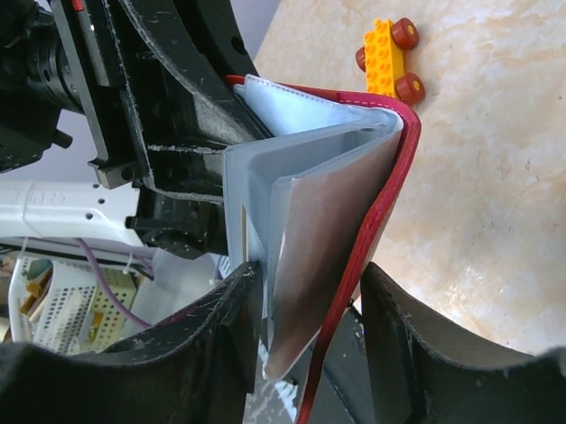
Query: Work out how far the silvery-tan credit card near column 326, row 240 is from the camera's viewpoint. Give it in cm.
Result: About 11.3cm.
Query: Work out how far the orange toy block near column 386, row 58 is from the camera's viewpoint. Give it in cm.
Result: About 35.7cm.
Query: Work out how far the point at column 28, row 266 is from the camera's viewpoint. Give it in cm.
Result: About 89.3cm.
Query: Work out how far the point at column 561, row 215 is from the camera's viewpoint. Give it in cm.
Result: About 23.1cm.
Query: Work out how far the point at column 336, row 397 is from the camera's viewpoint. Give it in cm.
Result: About 34.0cm.
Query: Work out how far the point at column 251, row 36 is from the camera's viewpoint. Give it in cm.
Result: About 68.9cm.
